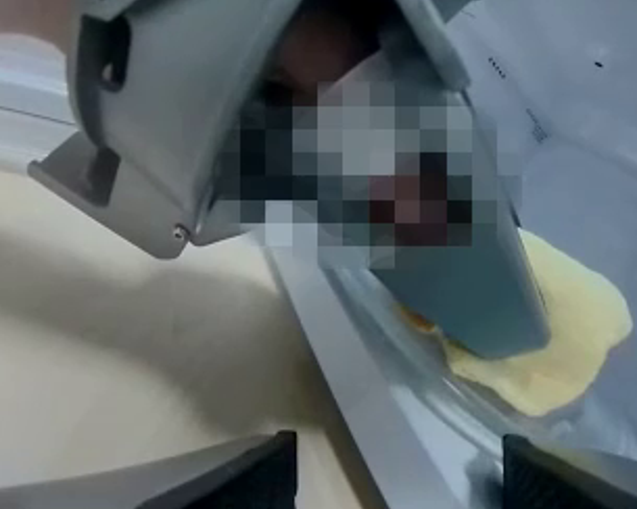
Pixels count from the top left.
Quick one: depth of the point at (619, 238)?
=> 21.7 cm
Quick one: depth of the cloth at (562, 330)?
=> 10.0 cm
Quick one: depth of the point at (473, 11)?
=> 18.7 cm
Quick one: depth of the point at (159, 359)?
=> 13.8 cm
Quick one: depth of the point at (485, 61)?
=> 22.7 cm
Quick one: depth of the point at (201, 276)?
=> 19.1 cm
